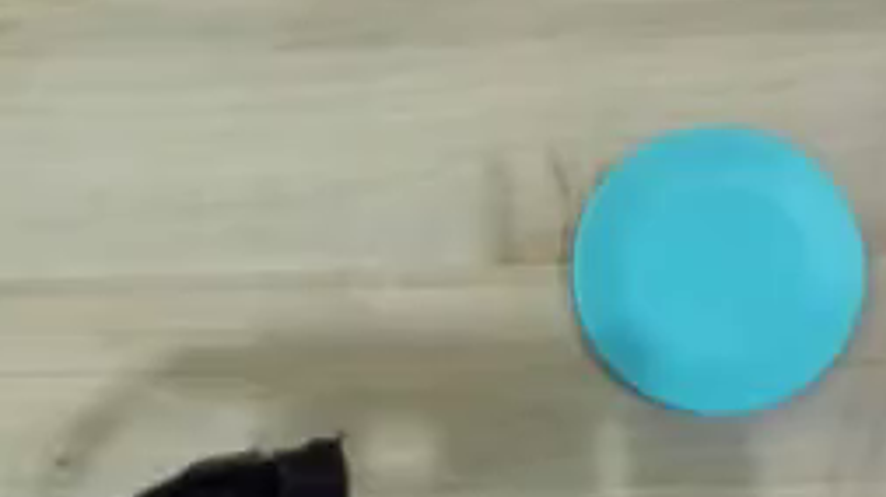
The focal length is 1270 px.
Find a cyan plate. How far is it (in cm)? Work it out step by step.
Position in the image: (719, 267)
Endpoints: (572, 271), (866, 271)
Size in pixels = 866 − 572 = 294 px
Real size ≈ 11.5 cm
Depth = focal length × real size / size in pixels = 1270 × 11.5 / 294 = 49.7 cm
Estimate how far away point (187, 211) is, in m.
0.52
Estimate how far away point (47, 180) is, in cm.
51.9
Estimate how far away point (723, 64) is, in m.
0.52
